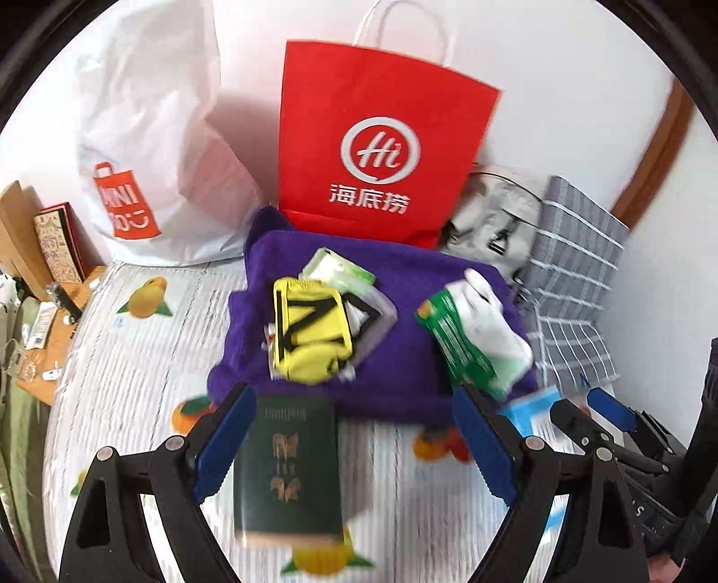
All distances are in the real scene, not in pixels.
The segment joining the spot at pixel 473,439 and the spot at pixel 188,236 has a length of 32 centimetres.
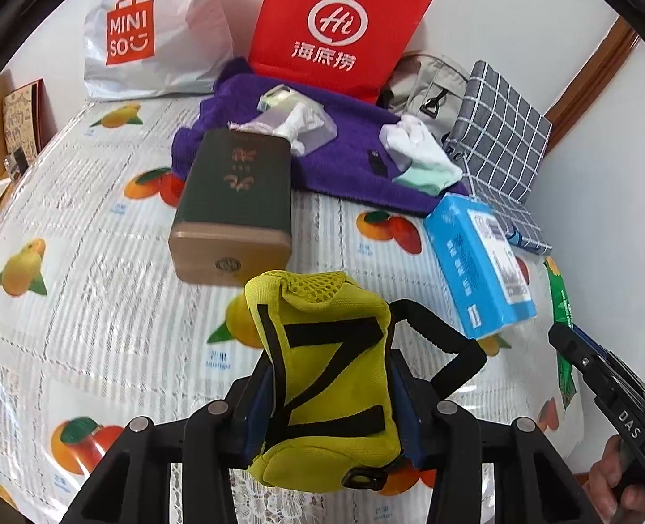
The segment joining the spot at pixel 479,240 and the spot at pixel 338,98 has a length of 30 centimetres.
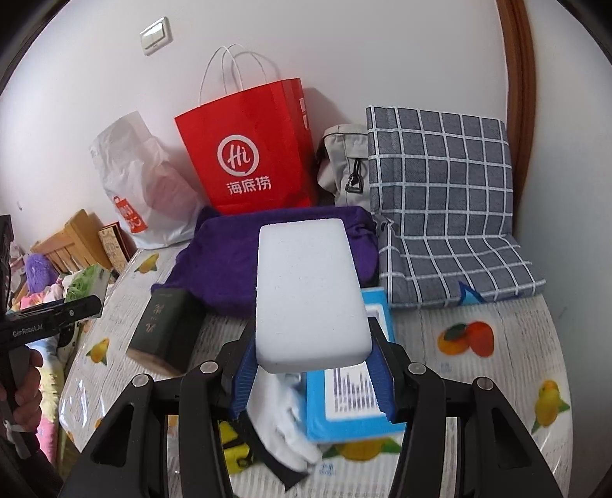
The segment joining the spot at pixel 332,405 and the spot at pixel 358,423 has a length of 3 centimetres.
